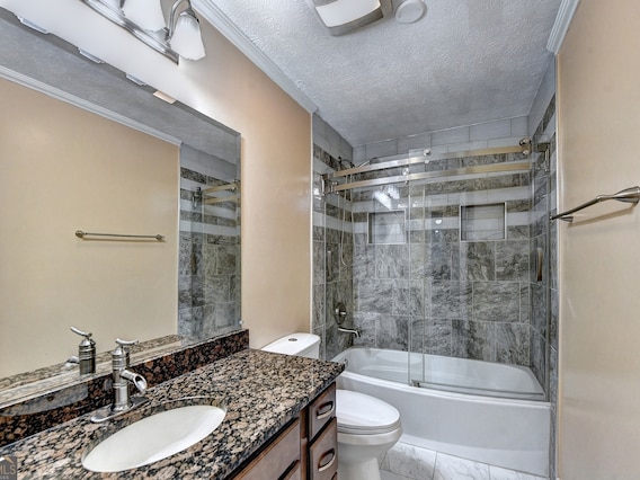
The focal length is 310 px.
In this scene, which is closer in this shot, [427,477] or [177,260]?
[177,260]

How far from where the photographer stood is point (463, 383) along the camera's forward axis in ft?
8.23

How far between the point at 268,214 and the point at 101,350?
1.07 metres

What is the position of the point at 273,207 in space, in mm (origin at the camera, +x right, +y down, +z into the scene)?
(-289, -195, 1867)

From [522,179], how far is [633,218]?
177 centimetres

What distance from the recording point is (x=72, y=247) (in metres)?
0.90

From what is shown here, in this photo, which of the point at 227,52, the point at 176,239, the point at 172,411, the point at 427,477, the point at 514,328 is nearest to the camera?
the point at 172,411

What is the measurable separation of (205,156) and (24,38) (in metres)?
0.67

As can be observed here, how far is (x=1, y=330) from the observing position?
751 millimetres

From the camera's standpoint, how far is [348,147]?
3136 mm

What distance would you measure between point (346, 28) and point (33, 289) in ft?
5.35

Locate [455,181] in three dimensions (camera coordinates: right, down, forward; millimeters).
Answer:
(1150, -494, 2687)

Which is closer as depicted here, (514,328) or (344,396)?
(344,396)

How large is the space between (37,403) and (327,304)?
76.6 inches

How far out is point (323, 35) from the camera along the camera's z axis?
1.58 metres

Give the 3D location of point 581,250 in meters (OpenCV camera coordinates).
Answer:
(1.08, 0.04, 1.33)

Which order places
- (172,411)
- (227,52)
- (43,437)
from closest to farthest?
(43,437)
(172,411)
(227,52)

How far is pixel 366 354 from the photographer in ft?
9.55

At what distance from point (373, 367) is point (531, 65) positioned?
8.34ft

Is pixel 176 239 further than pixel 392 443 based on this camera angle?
No

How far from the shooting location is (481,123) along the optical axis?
271 cm

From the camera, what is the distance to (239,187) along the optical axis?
5.17ft

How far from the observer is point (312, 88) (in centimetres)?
208
